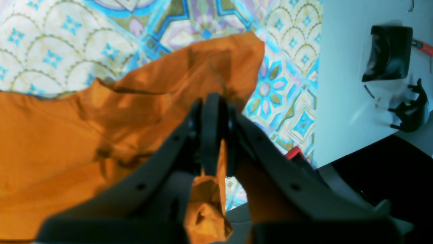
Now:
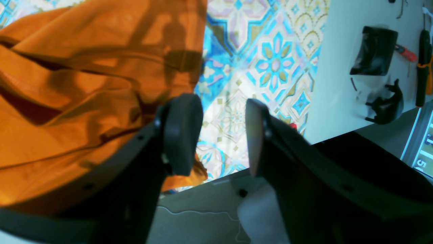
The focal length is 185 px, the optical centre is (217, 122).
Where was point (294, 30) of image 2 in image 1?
[282, 47]
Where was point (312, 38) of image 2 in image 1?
[306, 52]
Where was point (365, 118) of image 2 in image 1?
[390, 125]
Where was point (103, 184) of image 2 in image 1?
on the gripper
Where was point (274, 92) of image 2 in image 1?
[267, 118]
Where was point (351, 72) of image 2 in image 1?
[363, 79]
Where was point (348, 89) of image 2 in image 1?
[364, 98]
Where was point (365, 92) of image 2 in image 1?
[386, 97]
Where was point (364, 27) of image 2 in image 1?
[373, 27]
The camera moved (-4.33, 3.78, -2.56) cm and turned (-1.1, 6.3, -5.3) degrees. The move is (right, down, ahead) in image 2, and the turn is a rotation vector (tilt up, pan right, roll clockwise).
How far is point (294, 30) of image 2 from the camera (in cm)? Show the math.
In image 1: (282, 47)
Lens distortion: small
Corrected for the turn = (282, 47) rotated by (1.1, -6.3, 5.3) degrees = (267, 51)
Parallax in x = 267 - 294 = -27 px
Pixels from centre = 267 - 217 = 50 px
Depth = (focal length * move right - pixels from centre * move ahead) / parallax = (185 * (-4.33) - 50 * (-2.56)) / (-27) = (-801.05 - (-128)) / (-27) = -673.05 / (-27) = 24.9 cm
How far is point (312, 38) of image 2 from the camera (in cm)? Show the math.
In image 1: (306, 52)
Lens distortion: small
Corrected for the turn = (306, 52) rotated by (1.1, -6.3, 5.3) degrees = (289, 59)
Parallax in x = 289 - 312 = -23 px
Pixels from centre = 289 - 217 = 72 px
Depth = (focal length * move right - pixels from centre * move ahead) / parallax = (185 * (-4.33) - 72 * (-2.56)) / (-23) = (-801.05 - (-184.32)) / (-23) = -616.73 / (-23) = 26.8 cm
